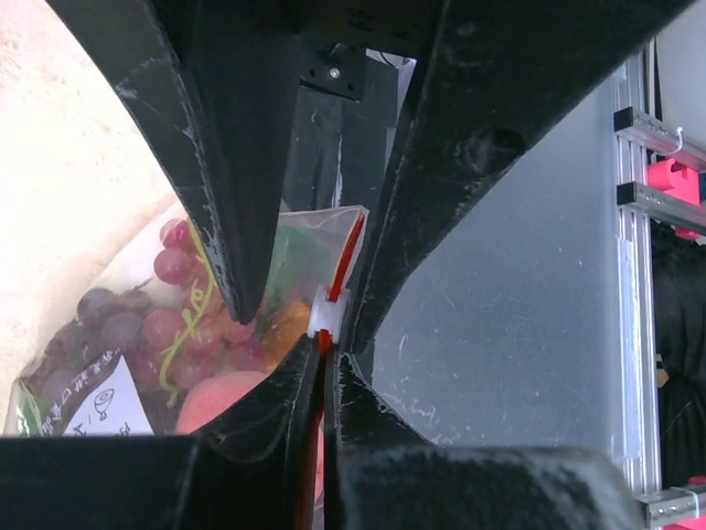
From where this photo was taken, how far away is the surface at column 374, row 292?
0.105m.
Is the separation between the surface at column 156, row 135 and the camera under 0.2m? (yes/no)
Yes.
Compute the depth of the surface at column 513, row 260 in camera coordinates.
0.548m.
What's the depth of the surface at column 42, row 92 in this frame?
0.326m.
